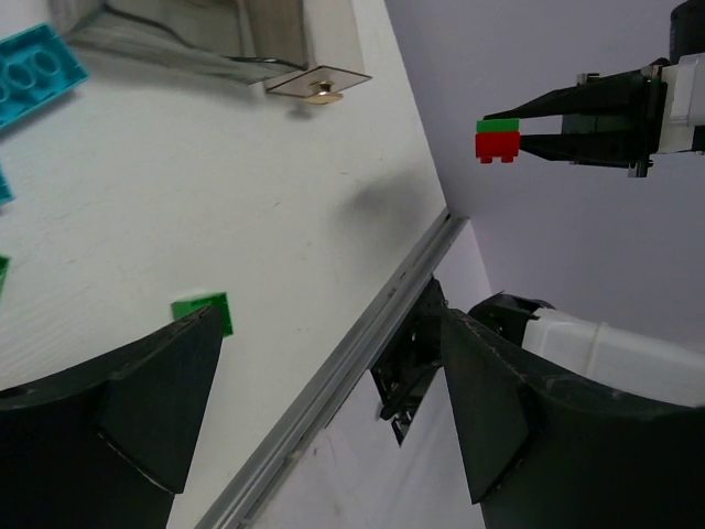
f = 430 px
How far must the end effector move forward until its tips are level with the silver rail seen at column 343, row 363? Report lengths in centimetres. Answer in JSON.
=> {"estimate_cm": 12.7}
